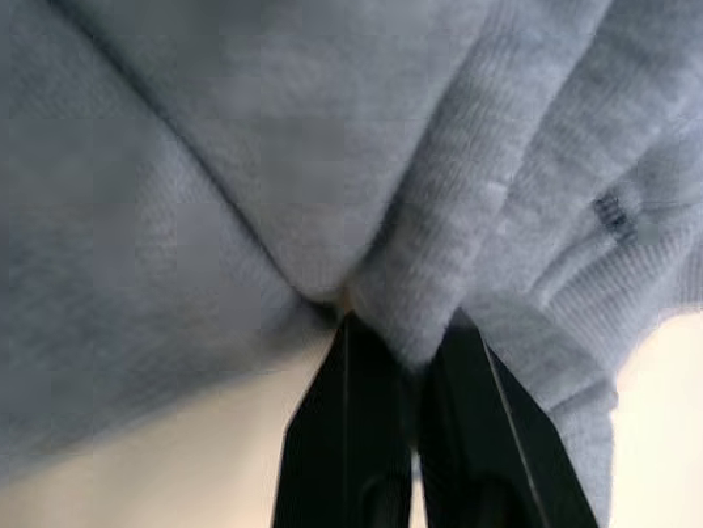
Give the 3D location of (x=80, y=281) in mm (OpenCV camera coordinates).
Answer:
(-38, 2, 71)

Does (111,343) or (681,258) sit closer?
(111,343)

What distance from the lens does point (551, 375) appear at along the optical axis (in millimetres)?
100

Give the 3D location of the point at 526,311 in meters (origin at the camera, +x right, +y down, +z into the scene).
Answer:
(0.033, 0.009, 0.098)

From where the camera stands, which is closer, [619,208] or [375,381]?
[375,381]

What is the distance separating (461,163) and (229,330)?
0.139 feet

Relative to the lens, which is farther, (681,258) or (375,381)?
(681,258)

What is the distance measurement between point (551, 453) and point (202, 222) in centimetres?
5.4

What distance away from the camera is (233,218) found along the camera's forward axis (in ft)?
0.24

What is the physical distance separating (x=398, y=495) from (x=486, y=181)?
40mm

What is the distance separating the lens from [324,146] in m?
0.06

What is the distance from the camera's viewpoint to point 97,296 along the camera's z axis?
0.07 m

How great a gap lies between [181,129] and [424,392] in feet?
0.15

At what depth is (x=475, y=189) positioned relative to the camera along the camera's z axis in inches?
2.58

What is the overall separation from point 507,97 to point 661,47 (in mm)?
31

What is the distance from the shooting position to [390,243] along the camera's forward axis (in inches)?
2.73

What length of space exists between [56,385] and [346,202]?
50 mm

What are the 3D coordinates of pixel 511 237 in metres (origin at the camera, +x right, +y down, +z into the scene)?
(0.027, -0.004, 0.087)

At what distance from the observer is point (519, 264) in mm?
92

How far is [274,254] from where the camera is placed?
0.253 ft

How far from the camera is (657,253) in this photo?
0.10 m
